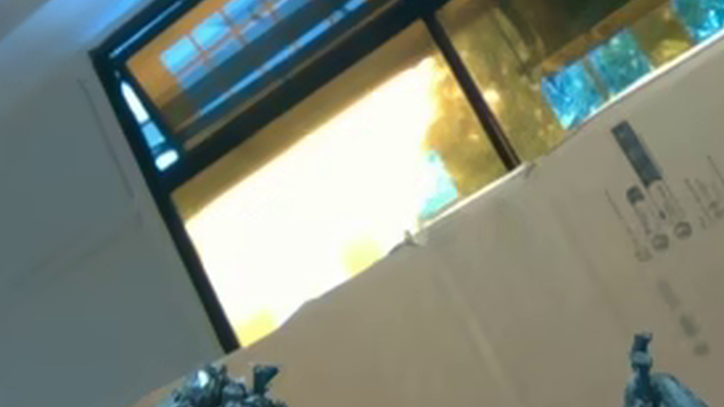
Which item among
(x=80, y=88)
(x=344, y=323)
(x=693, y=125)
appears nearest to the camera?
(x=693, y=125)

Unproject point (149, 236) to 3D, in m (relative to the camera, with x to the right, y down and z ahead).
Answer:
(-0.744, 0.107, 3.170)

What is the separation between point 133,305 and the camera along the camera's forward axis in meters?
3.213

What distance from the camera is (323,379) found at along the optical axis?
97.6 cm

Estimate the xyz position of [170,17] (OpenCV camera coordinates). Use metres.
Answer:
(-0.698, -0.690, 3.183)

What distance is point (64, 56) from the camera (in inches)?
125.19

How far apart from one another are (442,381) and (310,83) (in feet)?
7.220

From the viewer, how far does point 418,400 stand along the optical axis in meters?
0.927

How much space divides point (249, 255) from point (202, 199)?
0.284 m

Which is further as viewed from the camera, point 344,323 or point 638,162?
point 344,323

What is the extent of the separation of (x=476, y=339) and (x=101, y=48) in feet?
8.854

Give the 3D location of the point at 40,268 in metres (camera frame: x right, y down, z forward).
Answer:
(-1.184, 0.229, 3.379)

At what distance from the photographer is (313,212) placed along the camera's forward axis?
303.9 centimetres

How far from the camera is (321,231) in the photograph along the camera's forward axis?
302.6cm

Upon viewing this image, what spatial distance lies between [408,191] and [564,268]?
2038 mm

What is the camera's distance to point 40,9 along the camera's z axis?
2.829 meters

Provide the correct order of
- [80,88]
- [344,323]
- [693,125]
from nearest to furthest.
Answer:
[693,125], [344,323], [80,88]

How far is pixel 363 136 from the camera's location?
9.644ft

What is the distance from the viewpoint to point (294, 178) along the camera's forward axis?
3.064 metres

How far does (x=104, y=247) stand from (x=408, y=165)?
1.179 m

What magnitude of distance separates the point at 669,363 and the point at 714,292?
3.18 inches

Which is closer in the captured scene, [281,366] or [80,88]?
[281,366]
